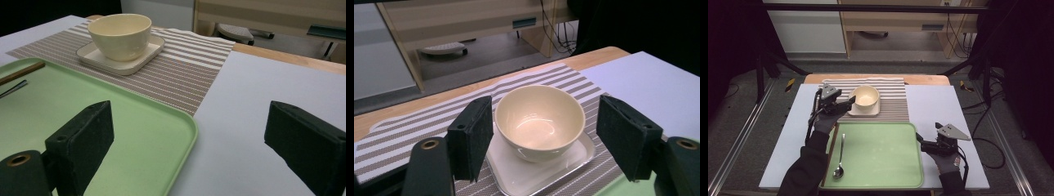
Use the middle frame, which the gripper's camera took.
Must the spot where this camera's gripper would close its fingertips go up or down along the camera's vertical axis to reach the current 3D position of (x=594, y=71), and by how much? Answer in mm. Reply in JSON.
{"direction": "up", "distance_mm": 74}

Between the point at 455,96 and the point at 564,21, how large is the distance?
148.9cm

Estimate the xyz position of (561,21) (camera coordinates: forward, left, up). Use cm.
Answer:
(159.6, -31.0, 69.0)

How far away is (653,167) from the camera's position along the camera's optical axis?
6.9 centimetres

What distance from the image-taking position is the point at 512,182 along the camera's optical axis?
23.2 centimetres

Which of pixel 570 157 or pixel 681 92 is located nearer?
pixel 570 157

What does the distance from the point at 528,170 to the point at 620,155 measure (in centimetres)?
18.4

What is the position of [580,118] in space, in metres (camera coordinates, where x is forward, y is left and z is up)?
(0.240, -0.072, -0.028)

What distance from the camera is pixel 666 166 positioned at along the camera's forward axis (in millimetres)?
61

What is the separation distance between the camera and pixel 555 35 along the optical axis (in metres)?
1.674

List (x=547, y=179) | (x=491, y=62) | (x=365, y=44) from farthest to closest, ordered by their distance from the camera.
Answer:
(x=491, y=62) → (x=365, y=44) → (x=547, y=179)

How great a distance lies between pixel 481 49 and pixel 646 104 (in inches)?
68.17

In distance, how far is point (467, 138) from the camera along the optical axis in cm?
6.8

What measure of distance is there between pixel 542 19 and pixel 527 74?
4.021 feet

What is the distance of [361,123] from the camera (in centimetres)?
33.3

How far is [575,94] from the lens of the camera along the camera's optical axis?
37.5 centimetres

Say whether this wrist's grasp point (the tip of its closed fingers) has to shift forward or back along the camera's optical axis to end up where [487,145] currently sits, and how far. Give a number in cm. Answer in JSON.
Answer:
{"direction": "back", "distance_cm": 2.2}

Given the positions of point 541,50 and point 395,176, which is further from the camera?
point 541,50

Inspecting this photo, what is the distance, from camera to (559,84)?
40.0cm

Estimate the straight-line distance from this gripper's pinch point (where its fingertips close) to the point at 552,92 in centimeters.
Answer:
17.2

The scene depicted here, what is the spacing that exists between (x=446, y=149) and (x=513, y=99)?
0.686ft

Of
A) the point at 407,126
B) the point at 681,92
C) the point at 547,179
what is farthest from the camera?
the point at 681,92

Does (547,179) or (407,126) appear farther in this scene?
(407,126)

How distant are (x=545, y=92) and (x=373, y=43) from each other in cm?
120.7

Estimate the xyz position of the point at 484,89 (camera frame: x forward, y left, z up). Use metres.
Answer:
(0.386, 0.092, 0.019)

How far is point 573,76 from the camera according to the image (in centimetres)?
42.6

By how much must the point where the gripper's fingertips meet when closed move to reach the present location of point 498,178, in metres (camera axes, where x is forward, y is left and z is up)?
(0.119, 0.047, -0.098)
